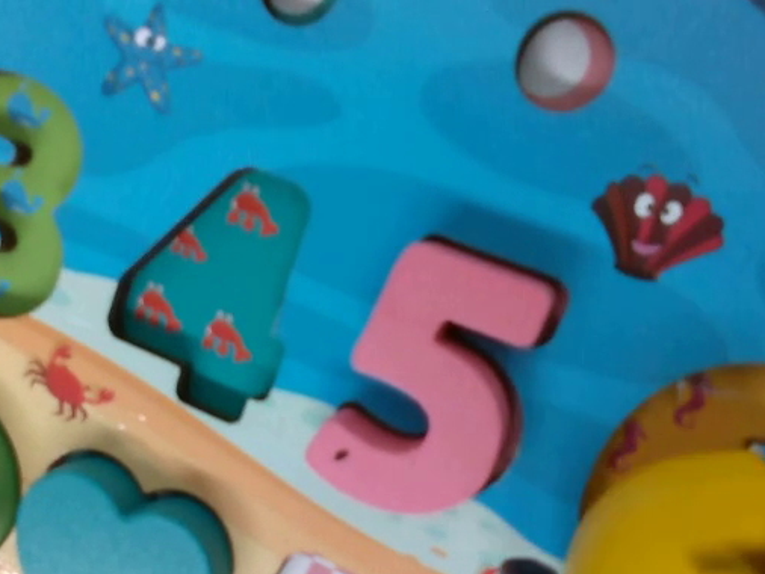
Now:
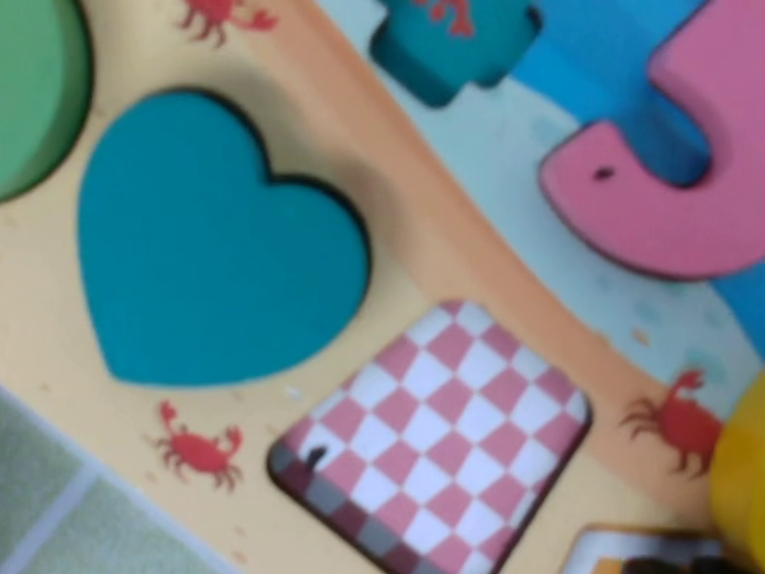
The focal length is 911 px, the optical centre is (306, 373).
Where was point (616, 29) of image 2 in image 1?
[333, 336]
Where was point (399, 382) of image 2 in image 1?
out of view
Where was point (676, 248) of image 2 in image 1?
[418, 493]
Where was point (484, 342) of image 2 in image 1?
[339, 572]
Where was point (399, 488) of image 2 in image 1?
out of view
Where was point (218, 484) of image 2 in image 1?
out of view
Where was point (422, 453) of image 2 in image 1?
out of view
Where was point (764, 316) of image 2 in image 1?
[526, 515]
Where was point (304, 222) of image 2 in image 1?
[160, 535]
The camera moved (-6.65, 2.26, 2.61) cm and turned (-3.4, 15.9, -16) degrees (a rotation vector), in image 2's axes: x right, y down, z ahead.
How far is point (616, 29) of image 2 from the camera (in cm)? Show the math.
In image 1: (333, 336)
Lens distortion: small
Without the rotation = (333, 336) rotated by (3.4, -15.9, 16) degrees = (96, 253)
Parallax in x = 96 - 616 = -520 px
Pixels from centre = 96 - 306 = -210 px
Depth = (focal length · move right - pixels from centre · move ahead) / parallax = (911 · (-6.65) - (-210) · 2.61) / (-520) = (-6058.15 - (-548.1)) / (-520) = -5510.05 / (-520) = 10.6 cm
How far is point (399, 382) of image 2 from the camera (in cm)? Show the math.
In image 1: out of view, so can't triangulate
Depth by eye ≈ 12.1 cm
